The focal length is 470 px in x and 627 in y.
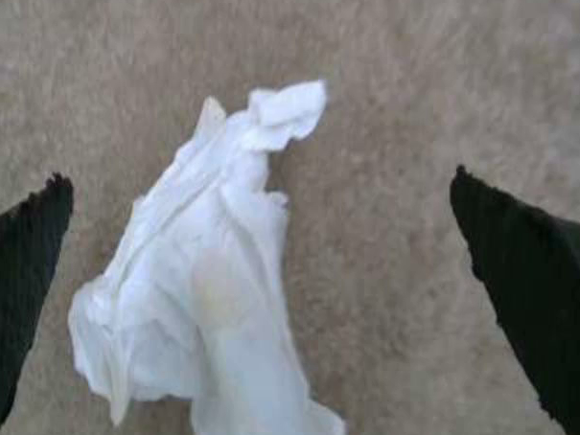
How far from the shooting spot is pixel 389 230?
0.180m

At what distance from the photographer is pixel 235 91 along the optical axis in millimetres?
182

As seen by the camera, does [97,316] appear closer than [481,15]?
Yes

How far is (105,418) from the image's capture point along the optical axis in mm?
157

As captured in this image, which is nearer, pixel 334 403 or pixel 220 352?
pixel 220 352

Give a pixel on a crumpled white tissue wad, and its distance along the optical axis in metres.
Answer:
(216, 300), 0.136 metres

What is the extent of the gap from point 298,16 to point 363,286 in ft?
0.278

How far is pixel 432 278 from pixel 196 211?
3.50 inches

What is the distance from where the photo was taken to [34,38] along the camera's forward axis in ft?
0.580

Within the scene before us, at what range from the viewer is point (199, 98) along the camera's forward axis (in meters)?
0.180

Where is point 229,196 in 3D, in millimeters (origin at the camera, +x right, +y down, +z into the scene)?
(-20, -5, 150)

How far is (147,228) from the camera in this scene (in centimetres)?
14.8

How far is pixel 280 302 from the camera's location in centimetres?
13.9

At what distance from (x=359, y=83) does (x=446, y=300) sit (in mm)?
69

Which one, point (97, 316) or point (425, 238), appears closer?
point (97, 316)

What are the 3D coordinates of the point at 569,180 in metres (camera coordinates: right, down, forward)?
(0.104, -0.011, 0.190)

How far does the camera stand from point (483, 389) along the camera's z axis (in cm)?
17.4
